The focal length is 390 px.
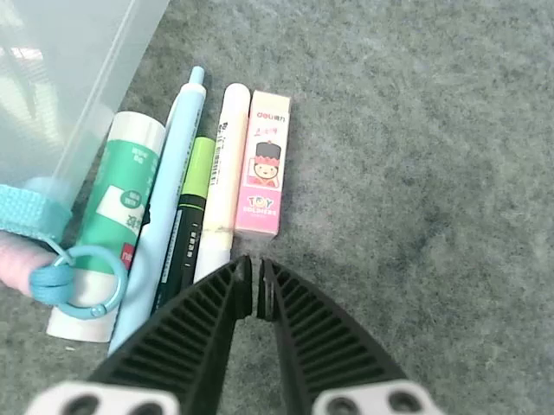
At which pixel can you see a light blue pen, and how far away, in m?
(174, 173), 0.149 m

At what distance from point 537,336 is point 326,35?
0.166m

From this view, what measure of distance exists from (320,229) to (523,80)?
0.455ft

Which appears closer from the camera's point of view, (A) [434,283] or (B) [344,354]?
(B) [344,354]

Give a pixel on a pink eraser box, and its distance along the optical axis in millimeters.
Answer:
[264,177], 150 millimeters

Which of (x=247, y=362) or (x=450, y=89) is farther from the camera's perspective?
(x=450, y=89)

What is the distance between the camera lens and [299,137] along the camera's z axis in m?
0.174

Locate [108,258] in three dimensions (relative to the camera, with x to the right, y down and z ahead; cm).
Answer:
(-5.8, 1.7, 12.8)

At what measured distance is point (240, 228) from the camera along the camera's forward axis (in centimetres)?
14.4

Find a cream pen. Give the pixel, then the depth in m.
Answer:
[223, 173], 0.150 m

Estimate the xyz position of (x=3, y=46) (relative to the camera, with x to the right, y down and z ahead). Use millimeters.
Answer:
(-118, -68, 162)

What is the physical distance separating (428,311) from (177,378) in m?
0.113

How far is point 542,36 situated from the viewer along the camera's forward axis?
21.5 centimetres

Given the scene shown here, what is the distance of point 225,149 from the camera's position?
0.153 meters

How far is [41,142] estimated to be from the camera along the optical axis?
15.4 centimetres

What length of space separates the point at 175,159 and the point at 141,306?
0.055 metres

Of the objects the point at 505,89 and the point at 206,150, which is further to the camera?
the point at 505,89

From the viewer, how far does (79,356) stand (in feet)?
0.447

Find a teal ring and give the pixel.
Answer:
[87, 280]

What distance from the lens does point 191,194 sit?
14.9cm

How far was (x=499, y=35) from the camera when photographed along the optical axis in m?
0.210
